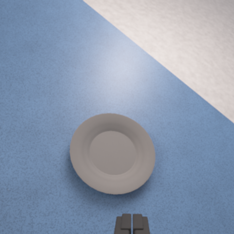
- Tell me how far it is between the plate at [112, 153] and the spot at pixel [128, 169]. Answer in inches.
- 1.5 inches
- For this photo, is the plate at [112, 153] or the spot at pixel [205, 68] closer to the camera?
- The plate at [112, 153]
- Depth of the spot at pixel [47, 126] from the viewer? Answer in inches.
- 14.1 inches
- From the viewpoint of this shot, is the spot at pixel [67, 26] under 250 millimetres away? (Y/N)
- N
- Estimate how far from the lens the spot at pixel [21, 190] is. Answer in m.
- 0.294 metres
